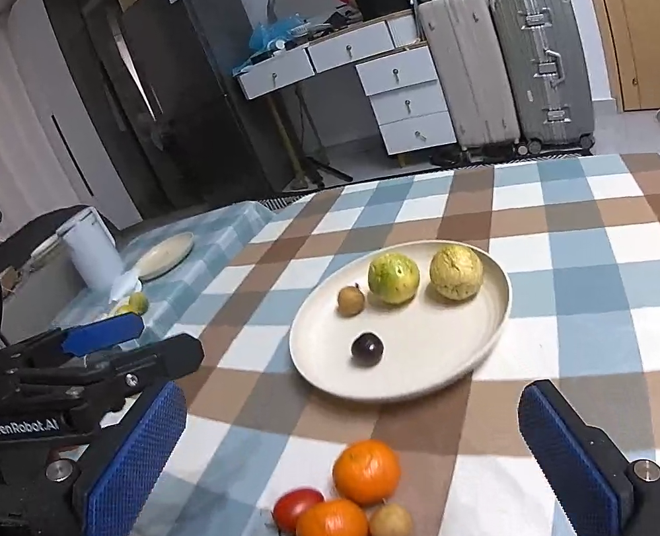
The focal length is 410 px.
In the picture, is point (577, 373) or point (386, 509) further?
point (577, 373)

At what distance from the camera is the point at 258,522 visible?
247 mm

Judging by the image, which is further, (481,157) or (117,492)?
(481,157)

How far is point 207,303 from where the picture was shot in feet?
1.821

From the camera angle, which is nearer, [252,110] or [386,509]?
[386,509]

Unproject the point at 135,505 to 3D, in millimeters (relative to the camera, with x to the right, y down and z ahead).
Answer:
(-46, 55, 75)

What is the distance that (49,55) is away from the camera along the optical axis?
2476 mm

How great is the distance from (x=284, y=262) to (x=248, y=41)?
2.251 metres

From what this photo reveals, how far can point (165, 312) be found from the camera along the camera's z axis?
0.827m

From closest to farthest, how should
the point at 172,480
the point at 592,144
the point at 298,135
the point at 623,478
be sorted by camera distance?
the point at 623,478, the point at 172,480, the point at 592,144, the point at 298,135

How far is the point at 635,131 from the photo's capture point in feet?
5.114

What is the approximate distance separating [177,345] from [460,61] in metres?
1.817

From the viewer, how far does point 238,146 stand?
229.3cm

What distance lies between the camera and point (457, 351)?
311 mm

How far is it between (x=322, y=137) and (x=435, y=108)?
39.79 inches

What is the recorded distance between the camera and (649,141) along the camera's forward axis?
4.680 feet

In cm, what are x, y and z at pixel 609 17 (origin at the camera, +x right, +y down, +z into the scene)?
(152.1, -140.7, 152.6)

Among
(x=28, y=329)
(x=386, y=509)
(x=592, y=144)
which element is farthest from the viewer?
(x=592, y=144)

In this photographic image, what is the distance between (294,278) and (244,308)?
0.075 metres

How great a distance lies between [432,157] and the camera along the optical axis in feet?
6.424

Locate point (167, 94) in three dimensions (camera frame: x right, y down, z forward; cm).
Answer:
(-104.7, -109.8, 227.6)

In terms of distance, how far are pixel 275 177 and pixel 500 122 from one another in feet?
4.425

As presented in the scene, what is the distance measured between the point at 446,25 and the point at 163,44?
1.634 meters
